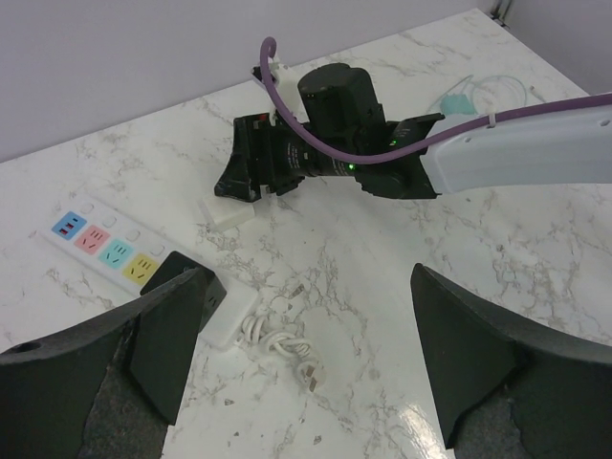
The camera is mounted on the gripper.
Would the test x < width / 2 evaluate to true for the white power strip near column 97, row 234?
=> yes
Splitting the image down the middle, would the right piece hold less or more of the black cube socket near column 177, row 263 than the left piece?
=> less
